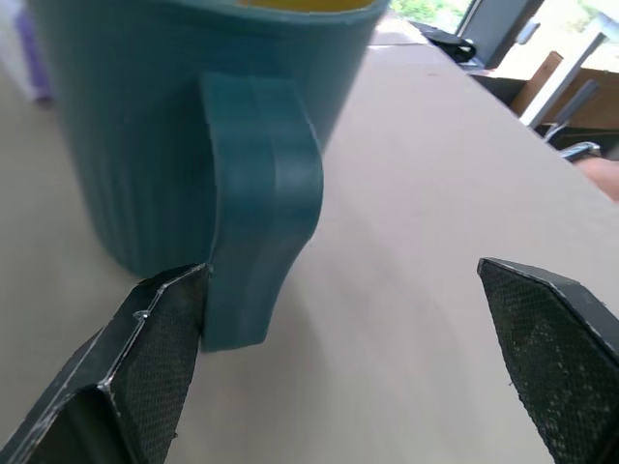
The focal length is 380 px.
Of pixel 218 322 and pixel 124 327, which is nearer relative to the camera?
pixel 124 327

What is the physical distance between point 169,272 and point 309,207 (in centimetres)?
3.4

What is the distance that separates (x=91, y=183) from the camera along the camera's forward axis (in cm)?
10.2

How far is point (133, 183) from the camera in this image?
0.299 ft

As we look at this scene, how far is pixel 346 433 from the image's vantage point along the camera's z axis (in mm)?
114

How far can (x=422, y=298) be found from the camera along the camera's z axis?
0.153 meters

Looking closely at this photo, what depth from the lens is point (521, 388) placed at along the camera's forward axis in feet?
0.266

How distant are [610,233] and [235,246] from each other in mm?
255

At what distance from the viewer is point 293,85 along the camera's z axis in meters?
0.075

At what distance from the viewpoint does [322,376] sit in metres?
0.123

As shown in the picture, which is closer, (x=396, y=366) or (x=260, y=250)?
(x=260, y=250)

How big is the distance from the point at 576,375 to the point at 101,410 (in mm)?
77

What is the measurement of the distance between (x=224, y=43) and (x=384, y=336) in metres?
0.111

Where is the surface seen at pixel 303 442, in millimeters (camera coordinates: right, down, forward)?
(0, 59, 106)

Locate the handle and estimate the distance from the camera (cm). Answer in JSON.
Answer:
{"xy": [262, 208], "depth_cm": 6.6}

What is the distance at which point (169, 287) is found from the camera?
0.241 ft

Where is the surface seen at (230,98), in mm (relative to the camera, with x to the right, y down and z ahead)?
(-13, -24, 68)
